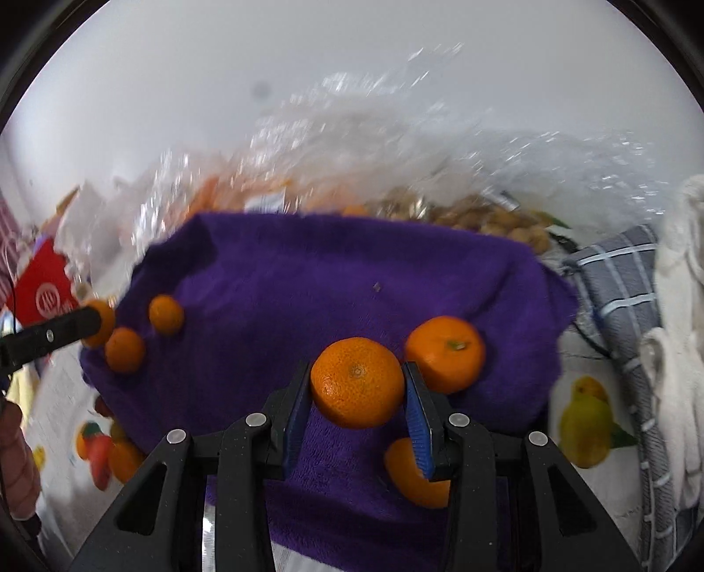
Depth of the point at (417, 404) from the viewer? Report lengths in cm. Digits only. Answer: 8.7
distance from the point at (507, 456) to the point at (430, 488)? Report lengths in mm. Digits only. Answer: 46
